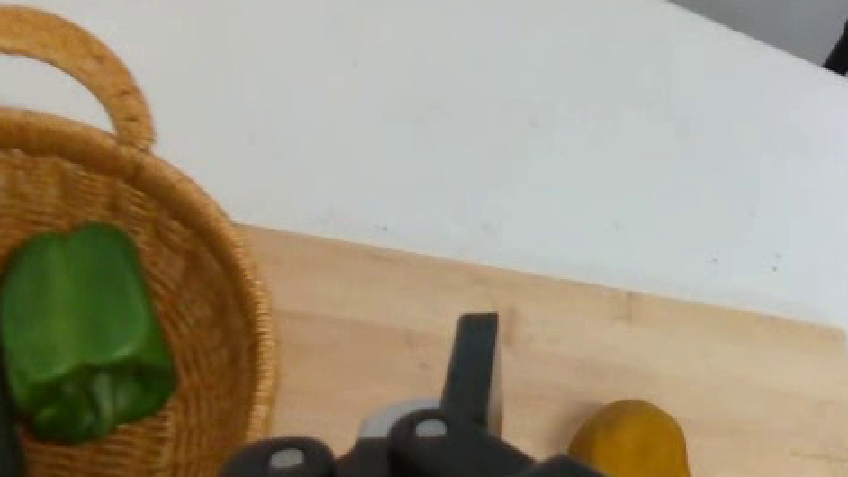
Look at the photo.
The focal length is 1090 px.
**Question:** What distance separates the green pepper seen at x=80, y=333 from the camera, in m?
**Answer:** approximately 0.449 m

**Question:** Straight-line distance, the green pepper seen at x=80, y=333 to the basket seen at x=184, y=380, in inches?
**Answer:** approximately 2.7 in

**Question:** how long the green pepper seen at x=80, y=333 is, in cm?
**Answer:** approximately 9.0 cm

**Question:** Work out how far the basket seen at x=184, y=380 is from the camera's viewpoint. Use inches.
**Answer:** approximately 20.0 in

